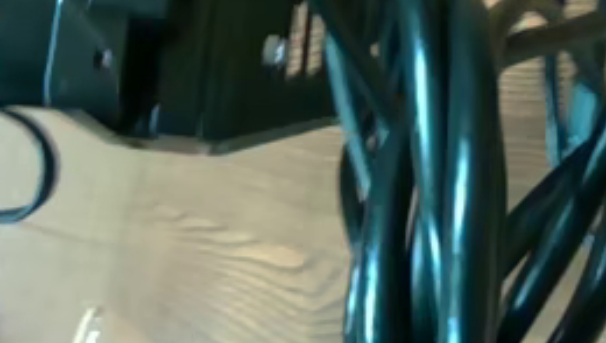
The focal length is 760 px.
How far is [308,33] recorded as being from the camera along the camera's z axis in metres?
0.177

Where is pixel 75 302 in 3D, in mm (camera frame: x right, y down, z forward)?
(-240, 141, 891)

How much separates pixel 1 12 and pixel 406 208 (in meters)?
0.124

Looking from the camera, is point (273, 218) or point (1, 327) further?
point (1, 327)

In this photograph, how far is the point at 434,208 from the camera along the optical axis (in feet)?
0.245

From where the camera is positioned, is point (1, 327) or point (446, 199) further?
point (1, 327)

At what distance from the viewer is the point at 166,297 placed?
0.718m

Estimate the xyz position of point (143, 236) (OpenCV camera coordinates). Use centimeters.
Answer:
(-16.1, 6.7, 84.0)

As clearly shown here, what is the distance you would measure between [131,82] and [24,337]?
77.4cm

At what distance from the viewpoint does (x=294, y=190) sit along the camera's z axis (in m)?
0.532

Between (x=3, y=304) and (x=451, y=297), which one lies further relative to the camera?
(x=3, y=304)

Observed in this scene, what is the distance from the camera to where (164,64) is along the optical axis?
166mm

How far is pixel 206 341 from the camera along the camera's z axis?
604 mm

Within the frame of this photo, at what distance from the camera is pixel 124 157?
2.971 ft

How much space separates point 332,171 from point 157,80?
0.327m

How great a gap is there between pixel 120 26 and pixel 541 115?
21.6 centimetres

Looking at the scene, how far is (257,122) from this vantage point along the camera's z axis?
0.176 meters

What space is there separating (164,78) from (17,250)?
2.465 ft

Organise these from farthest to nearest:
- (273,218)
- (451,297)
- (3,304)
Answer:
(3,304) > (273,218) > (451,297)

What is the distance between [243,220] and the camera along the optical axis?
1.974 ft

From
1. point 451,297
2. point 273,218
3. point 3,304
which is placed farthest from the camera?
point 3,304

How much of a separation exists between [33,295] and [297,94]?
0.760 meters

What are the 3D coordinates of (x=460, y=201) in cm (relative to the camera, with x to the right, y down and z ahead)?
(1.5, 0.3, 7.2)
